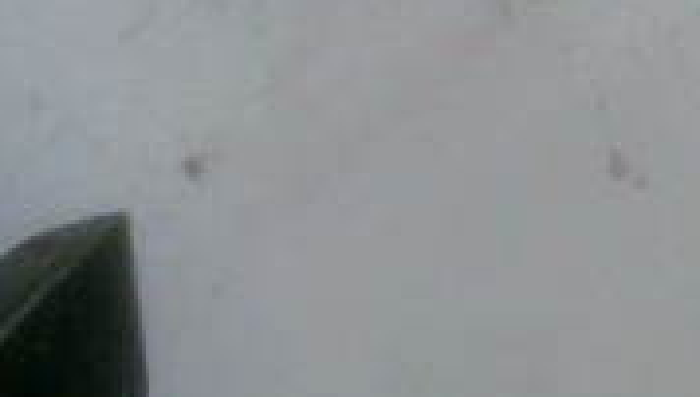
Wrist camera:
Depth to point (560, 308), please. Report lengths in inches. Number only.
11.5

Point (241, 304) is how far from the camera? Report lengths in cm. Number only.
30.1

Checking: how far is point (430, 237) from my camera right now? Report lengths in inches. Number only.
11.5

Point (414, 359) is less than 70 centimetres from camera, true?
Yes

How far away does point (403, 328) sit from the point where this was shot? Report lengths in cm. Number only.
29.8

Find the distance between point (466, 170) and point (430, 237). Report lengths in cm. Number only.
2.6

